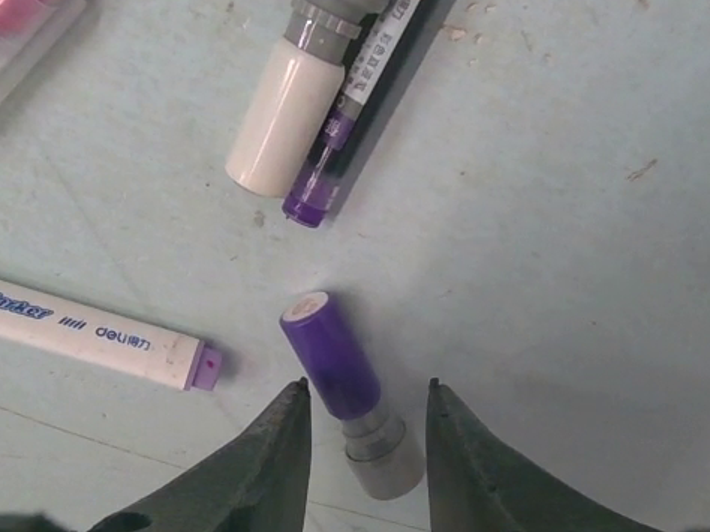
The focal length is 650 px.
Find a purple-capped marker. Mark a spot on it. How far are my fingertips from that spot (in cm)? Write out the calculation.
Where the fingertips would meet: at (366, 393), depth ≈ 14.9 cm
Purple-capped marker: at (384, 453), depth ≈ 16.5 cm
Forward = object depth − fingertip depth = 16.5 − 14.9 = 1.6 cm
Right of the fingertips ≈ 0.4 cm
Down from the fingertips ≈ 1.7 cm
Distance = √(forward² + right² + down²) = √(1.6² + 0.4² + 1.7²) = 2.4 cm
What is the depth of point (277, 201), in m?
0.146
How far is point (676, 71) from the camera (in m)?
0.140
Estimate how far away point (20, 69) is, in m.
0.124
